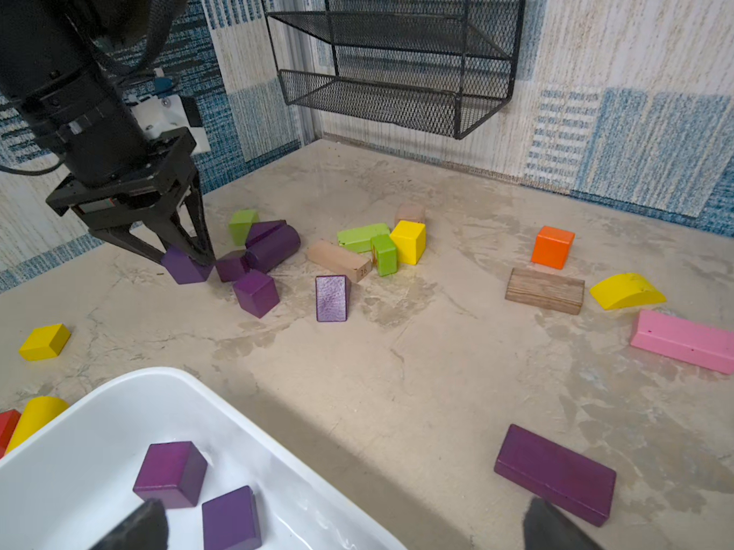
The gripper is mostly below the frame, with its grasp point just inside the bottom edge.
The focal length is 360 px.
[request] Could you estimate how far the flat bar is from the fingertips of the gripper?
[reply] 17.1 cm
